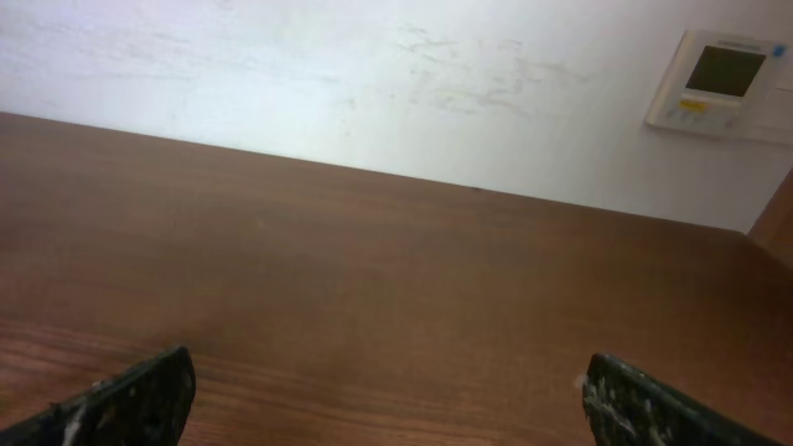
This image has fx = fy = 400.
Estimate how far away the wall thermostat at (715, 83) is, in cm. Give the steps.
Actual size ≈ 13.8 cm
Endpoints: (664, 75), (767, 93)
Apparent size = √((767 − 664)² + (93 − 75)²) = 105 px
Depth = focal length × actual size ÷ apparent size = 400 × 13.8 ÷ 105 = 52.6 cm
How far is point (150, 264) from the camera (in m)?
0.365
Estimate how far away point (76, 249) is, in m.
0.368
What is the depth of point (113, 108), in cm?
59.6
